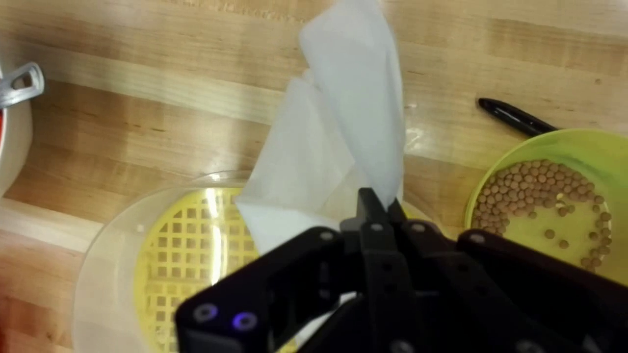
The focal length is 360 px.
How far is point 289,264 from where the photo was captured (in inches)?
4.04

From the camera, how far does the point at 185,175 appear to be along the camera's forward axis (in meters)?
0.280

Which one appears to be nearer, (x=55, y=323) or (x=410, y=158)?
(x=410, y=158)

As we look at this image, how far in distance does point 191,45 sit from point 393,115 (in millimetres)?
190

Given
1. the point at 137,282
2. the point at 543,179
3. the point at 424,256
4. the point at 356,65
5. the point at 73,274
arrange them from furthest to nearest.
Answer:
the point at 73,274
the point at 137,282
the point at 543,179
the point at 356,65
the point at 424,256

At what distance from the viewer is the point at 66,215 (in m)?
0.293

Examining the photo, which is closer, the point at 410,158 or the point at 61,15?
the point at 410,158

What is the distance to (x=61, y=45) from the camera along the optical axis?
294 millimetres

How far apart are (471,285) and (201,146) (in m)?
0.234

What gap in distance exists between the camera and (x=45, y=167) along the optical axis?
296 mm

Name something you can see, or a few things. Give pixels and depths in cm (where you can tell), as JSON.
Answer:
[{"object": "white napkin", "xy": [314, 147]}, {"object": "desk", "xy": [147, 113], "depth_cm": 28.4}, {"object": "yellow container", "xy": [172, 284], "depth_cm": 26.6}, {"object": "pen", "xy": [514, 117], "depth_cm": 24.2}, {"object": "green-yellow bowl", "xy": [601, 151], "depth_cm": 21.7}]

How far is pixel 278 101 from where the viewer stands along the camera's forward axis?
271mm

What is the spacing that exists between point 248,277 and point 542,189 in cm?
22.4

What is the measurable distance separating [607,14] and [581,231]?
0.147 meters

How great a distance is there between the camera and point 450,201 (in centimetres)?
25.5

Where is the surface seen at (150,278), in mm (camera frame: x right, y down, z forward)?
(-121, 75, 266)

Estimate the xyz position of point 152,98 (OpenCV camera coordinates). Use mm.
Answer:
(-128, -61, 284)

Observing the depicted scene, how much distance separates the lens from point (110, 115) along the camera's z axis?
0.288 meters
